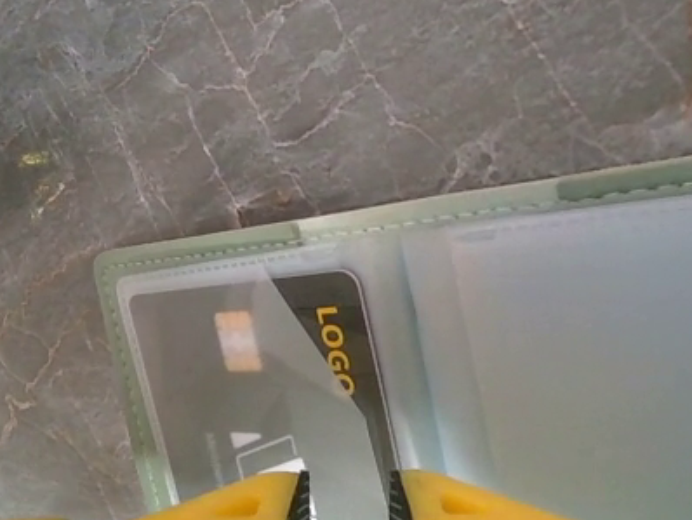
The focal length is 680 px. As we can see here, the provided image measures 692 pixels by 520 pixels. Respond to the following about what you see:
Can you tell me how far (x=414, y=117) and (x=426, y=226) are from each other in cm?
1.7

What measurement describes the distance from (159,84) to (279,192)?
3.4 centimetres

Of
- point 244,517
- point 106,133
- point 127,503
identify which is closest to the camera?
point 244,517

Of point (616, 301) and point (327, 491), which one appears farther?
point (327, 491)

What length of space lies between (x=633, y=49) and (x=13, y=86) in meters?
0.134

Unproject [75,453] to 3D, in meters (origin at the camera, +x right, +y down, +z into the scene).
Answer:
(-0.069, 0.049, 0.174)

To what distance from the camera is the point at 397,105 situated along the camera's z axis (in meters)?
0.103

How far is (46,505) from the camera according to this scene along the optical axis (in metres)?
0.189

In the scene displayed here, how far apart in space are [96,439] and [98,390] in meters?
0.014

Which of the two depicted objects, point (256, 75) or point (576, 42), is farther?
point (256, 75)

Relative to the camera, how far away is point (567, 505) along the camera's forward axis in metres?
0.100

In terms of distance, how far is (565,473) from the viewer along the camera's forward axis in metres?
0.098

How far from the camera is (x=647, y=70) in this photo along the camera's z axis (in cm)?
8.3

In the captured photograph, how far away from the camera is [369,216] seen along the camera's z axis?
0.109m

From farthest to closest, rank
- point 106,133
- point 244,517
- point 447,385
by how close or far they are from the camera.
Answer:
point 106,133
point 447,385
point 244,517

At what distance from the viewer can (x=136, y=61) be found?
0.430 feet

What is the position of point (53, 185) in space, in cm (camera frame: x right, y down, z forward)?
(-6.7, -1.7, 15.4)

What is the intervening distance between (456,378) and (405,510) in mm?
28

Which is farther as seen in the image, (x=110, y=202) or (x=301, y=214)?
(x=110, y=202)

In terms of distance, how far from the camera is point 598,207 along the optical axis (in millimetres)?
89

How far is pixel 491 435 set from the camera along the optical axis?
0.339ft

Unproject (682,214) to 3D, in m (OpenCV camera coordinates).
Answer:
(0.042, -0.006, 0.084)
